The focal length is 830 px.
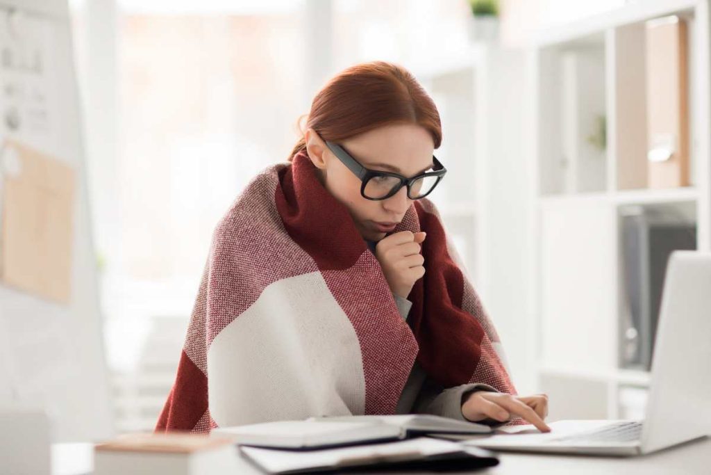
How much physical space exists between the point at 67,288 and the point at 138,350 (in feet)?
3.90

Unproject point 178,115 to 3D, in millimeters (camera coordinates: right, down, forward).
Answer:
(-778, -533, 3643)

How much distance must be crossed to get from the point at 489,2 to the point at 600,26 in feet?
2.17

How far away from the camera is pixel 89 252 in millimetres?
2449

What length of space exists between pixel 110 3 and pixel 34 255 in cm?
167

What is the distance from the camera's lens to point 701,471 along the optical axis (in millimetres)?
844

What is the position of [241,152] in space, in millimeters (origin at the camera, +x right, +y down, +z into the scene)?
(-504, -374, 3664)

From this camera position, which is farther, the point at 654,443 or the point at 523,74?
the point at 523,74

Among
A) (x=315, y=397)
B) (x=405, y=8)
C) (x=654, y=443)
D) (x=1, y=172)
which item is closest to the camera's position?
(x=654, y=443)

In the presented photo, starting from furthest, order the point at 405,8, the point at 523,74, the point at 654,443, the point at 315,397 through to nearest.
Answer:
the point at 405,8
the point at 523,74
the point at 315,397
the point at 654,443

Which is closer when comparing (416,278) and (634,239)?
(416,278)

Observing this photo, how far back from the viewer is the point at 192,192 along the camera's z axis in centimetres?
365

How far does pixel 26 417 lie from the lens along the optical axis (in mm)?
906

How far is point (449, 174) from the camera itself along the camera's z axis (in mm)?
3121

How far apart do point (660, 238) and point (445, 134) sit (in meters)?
1.09

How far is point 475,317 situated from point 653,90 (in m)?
1.06

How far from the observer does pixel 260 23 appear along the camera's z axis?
12.0 feet

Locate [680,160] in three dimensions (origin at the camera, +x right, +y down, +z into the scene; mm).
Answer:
(823, -195, 2102)

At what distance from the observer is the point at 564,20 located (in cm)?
303

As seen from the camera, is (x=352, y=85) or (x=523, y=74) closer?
(x=352, y=85)

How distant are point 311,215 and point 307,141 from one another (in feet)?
0.46

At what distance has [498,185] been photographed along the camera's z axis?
2.84m

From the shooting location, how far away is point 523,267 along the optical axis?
2908mm
